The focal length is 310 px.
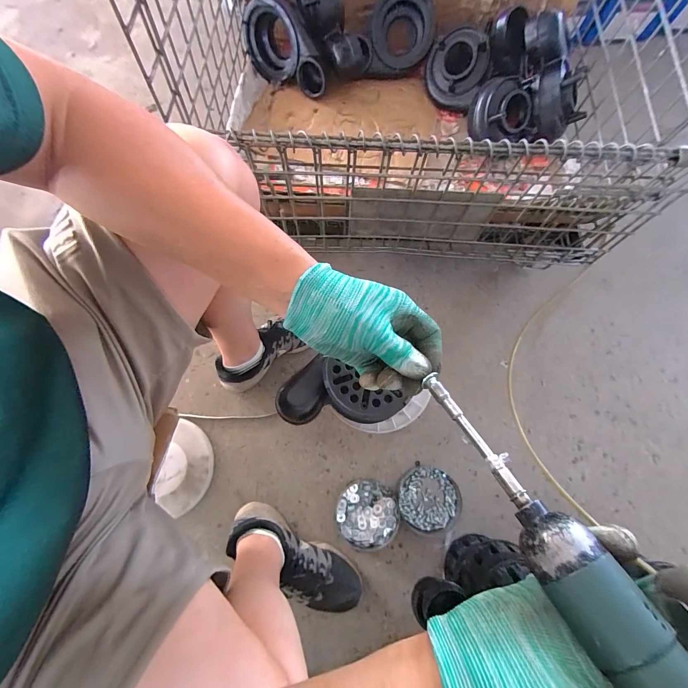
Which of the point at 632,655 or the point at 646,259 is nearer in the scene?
the point at 632,655

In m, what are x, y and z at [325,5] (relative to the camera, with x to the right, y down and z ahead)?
(-0.038, -0.683, 0.628)

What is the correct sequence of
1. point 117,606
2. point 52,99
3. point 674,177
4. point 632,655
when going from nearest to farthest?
1. point 632,655
2. point 52,99
3. point 117,606
4. point 674,177

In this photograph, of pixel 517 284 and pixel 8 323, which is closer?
pixel 8 323

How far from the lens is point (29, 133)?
212mm

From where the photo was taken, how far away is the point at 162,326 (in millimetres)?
379

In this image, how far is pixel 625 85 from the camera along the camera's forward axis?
55.9 centimetres

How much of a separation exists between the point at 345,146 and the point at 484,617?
49.5 centimetres

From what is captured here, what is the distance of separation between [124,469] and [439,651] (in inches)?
14.24

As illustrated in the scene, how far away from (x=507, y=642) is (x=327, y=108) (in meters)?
0.92

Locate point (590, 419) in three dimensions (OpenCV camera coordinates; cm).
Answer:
(56.5, 17.4, 71.5)

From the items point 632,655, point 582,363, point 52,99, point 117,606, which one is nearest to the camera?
point 632,655

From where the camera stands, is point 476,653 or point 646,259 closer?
point 476,653

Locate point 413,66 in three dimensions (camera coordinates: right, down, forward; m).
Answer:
(0.166, -0.666, 0.749)

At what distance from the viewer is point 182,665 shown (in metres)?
0.26

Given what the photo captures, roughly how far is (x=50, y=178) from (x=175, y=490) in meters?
0.64

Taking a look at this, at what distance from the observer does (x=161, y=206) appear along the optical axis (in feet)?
0.81

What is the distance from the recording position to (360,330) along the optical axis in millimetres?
251

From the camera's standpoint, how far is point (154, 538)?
0.36 metres

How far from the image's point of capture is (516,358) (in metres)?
0.76

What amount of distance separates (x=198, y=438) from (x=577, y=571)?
0.70m

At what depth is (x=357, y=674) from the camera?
17.4 cm

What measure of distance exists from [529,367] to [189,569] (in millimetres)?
761
